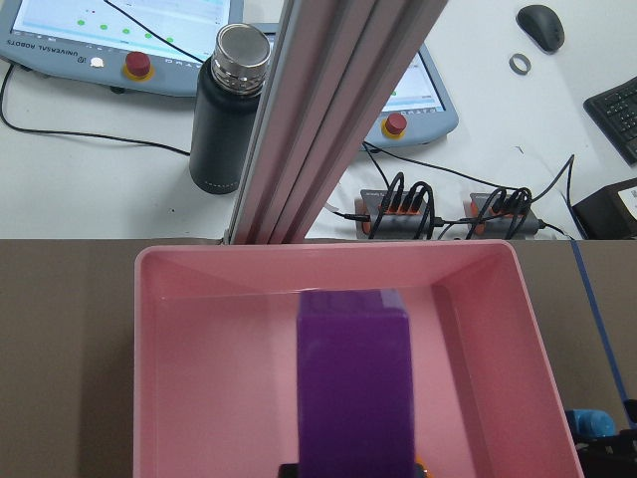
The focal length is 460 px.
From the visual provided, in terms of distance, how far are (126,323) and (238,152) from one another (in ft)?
0.709

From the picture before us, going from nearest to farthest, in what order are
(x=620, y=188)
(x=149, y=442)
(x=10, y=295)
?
(x=149, y=442), (x=10, y=295), (x=620, y=188)

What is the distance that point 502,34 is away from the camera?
892 millimetres

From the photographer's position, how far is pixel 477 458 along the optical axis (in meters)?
0.438

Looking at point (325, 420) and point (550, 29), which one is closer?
point (325, 420)

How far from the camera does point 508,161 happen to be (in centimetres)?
76.1

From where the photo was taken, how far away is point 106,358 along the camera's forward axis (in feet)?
1.267

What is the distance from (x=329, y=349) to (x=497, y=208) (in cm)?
60.2

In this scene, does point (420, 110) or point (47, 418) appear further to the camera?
point (420, 110)

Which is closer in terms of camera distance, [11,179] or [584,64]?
[11,179]

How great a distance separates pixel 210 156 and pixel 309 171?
0.246m

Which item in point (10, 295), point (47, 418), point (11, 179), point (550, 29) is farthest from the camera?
point (550, 29)

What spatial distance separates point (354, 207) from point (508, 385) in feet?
1.012

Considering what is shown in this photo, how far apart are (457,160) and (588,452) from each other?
0.455 meters

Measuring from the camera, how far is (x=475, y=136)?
0.763 m

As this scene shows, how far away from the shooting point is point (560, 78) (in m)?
0.890

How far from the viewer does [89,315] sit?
0.396 meters

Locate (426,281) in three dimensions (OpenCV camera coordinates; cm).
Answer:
(11.3, 4.2, 48.6)

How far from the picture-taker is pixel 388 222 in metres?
0.612

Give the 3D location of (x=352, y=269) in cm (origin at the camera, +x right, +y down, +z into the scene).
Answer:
(3.1, 2.5, 42.1)

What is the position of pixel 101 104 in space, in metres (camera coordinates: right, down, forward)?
(-0.283, -0.179, 0.601)

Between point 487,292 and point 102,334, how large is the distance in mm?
353

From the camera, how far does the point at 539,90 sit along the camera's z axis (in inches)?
33.73
